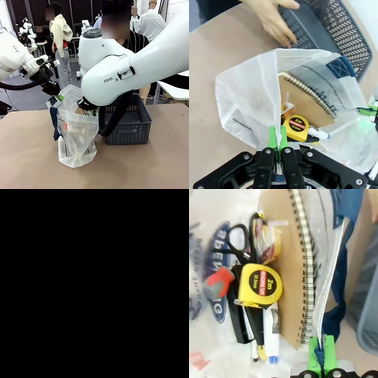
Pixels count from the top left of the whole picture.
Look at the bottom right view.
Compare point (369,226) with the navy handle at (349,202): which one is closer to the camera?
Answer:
The navy handle at (349,202) is in front.
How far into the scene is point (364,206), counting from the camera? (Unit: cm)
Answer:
That's 35.7 centimetres.
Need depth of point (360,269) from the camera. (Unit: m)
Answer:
Roughly 0.352 metres.
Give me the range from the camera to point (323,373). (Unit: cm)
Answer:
The depth is 12.7 centimetres.
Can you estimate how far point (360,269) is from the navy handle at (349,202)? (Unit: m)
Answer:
Roughly 0.220 metres.
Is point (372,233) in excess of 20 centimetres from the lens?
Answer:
yes
